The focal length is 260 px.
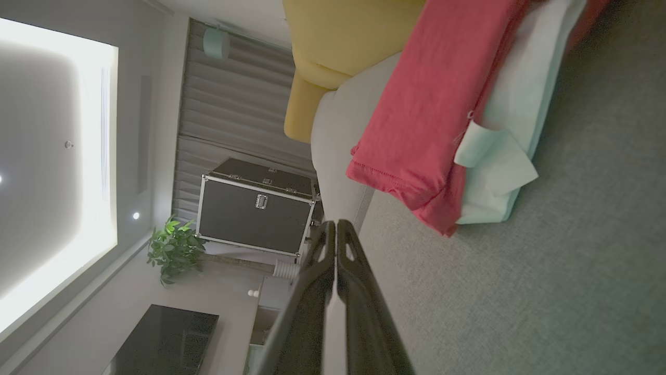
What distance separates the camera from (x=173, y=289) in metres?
3.02

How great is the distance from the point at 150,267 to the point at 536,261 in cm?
401.1

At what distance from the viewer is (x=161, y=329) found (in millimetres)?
2438

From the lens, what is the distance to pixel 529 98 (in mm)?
135

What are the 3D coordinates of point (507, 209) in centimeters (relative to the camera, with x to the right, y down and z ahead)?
(10.7, 0.0, 15.7)

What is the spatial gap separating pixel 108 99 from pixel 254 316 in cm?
258.3

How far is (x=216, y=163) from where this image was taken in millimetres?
3596

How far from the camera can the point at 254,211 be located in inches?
107.87

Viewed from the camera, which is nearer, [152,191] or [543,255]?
[543,255]

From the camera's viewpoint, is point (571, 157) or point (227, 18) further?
point (227, 18)

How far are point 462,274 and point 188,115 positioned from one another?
396.1 centimetres

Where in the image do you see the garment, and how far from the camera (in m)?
(443, 99), 0.176 m

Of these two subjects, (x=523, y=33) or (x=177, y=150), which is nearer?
(x=523, y=33)

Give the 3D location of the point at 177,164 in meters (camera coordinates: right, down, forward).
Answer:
(-2.186, -0.613, 3.574)

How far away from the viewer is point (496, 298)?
15.2 centimetres

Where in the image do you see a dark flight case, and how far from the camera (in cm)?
[257, 205], 272.0 cm

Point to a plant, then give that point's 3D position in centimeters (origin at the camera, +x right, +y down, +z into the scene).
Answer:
(175, 248), at (-189.7, 47.4, 305.0)

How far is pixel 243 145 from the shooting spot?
3.54 meters

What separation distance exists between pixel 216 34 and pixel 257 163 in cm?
151.4

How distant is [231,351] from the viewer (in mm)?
2539
